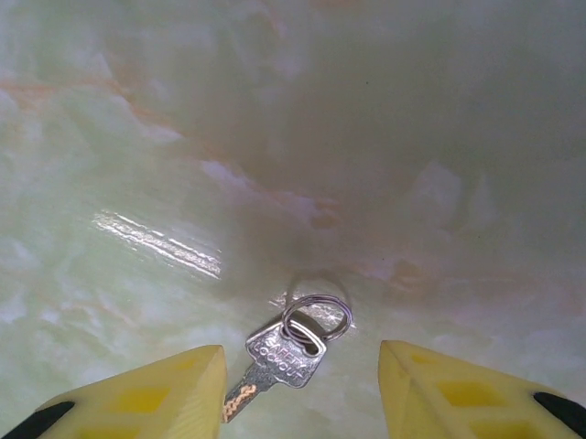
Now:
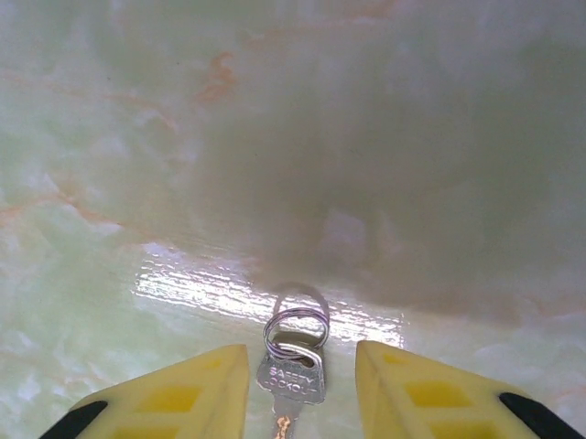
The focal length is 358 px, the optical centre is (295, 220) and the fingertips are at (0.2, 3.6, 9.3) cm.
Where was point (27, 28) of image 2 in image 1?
out of view
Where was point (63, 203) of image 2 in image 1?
[113, 93]
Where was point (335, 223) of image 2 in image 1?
[431, 176]
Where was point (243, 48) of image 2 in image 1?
out of view
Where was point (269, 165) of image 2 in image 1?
[379, 99]
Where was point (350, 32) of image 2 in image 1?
out of view
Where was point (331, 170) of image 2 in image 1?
[445, 119]
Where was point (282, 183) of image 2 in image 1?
[387, 121]
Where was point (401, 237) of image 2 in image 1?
[496, 204]
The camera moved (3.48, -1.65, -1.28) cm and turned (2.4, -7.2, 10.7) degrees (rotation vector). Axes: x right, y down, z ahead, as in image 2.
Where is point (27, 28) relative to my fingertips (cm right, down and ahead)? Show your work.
Match in image 1: out of view, so can't triangulate
Depth: about 10.4 cm
Right of the camera = (x - centre x) * depth / focal length = (27 - 295) * 10.4 / 358 = -7.8 cm
Down from the camera = (y - centre y) * depth / focal length = (28 - 220) * 10.4 / 358 = -5.6 cm
Offset = (right, down, depth) - fingertips = (-7.8, -5.6, 10.4) - (0.2, 3.6, 9.3) = (-8.0, -9.2, 1.1) cm
Is that point where the fingertips would close? no
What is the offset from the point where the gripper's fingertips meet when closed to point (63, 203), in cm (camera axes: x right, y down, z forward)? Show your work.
Match in image 1: (113, 93)
Lens distortion: small
Corrected for the turn = (113, 93) rotated by (-2.4, 7.2, -10.7) degrees = (151, 145)
Disparity in x = 151 - 63 = 88 px
Pixels from centre = 151 - 295 = -144 px
Depth = (focal length * move right - pixels from centre * move ahead) / disparity = (358 * 3.48 - (-144) * (-1.28)) / 88 = (1245.84 - 184.32) / 88 = 1061.52 / 88 = 12.1 cm
Right of the camera = (x - centre x) * depth / focal length = (63 - 295) * 12.1 / 358 = -7.8 cm
Down from the camera = (y - centre y) * depth / focal length = (203 - 220) * 12.1 / 358 = -0.6 cm
Offset = (right, down, depth) - fingertips = (-7.8, -0.6, 12.1) - (0.2, 3.6, 9.3) = (-8.0, -4.2, 2.8) cm
Is that point where the fingertips would close? no
